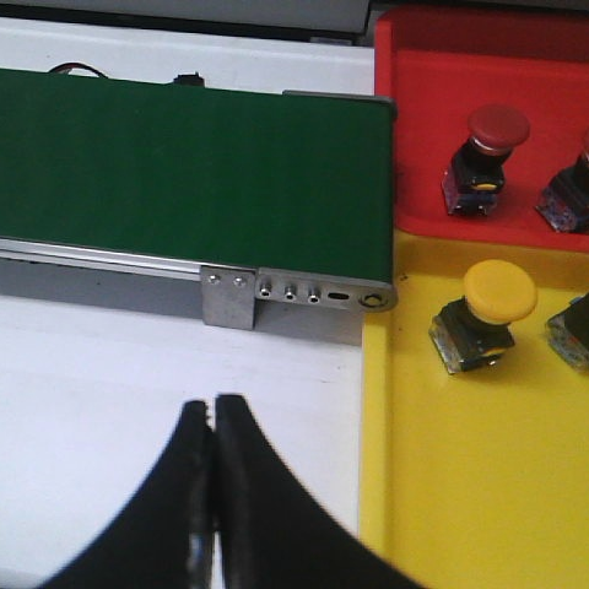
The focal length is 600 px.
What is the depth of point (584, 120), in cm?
49.4
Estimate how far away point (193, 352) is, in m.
0.397
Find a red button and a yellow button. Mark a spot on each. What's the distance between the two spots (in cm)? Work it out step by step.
Red button: at (497, 125), depth ≈ 38.8 cm
Yellow button: at (500, 291), depth ≈ 32.2 cm
Offset across the image ≈ 10.8 cm
Depth offset = 38.8 − 32.2 = 6.6 cm
Straight-line distance = √(offset across the image² + depth offset²) = √(10.8² + 6.6²) = 12.7 cm
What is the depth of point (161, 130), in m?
0.408
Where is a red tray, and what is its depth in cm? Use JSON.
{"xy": [448, 61], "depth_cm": 53.9}
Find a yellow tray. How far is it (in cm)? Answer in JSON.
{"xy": [484, 487], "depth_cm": 34.1}
